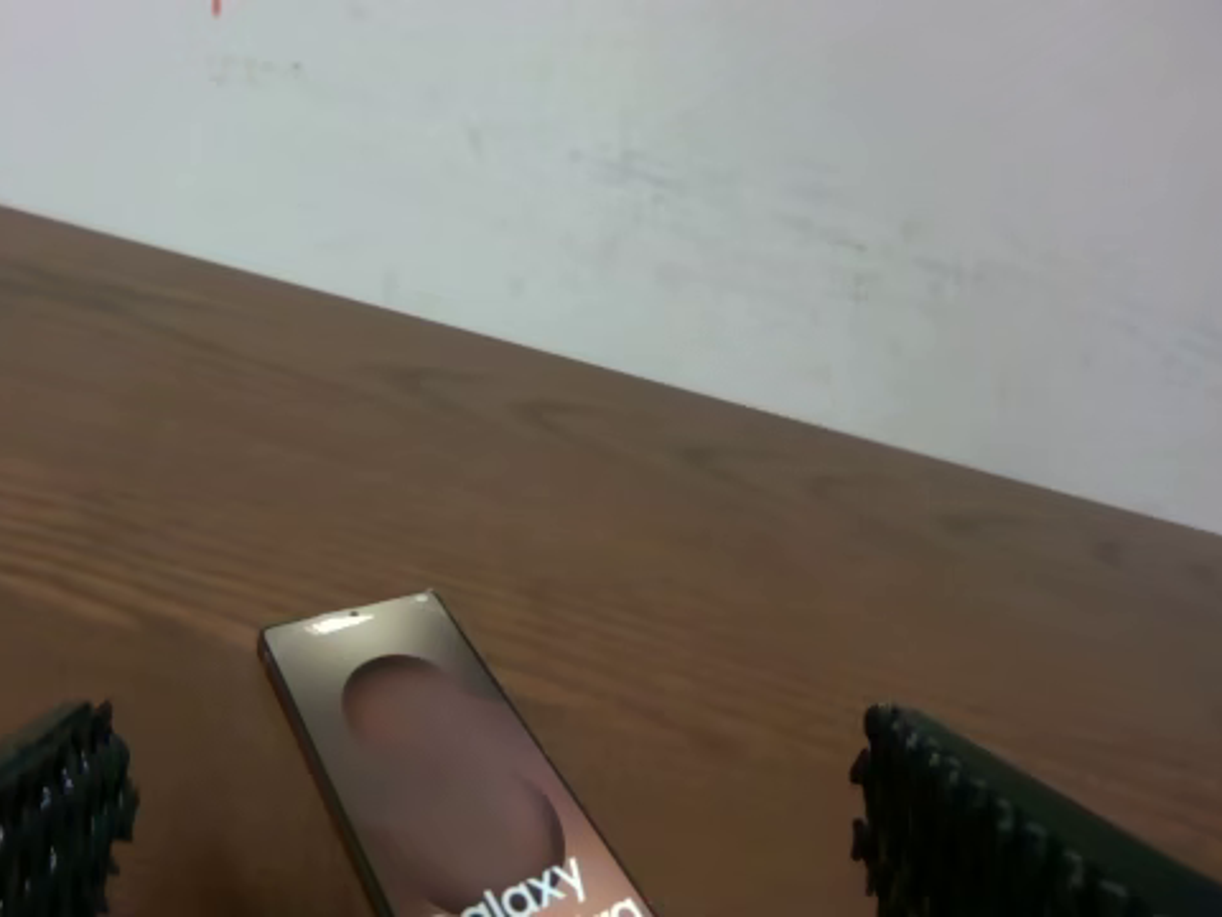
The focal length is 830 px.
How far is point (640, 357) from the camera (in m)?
0.624
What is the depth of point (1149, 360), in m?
0.631
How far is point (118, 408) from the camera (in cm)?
41.0
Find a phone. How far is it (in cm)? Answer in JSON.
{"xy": [464, 826], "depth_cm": 26.4}
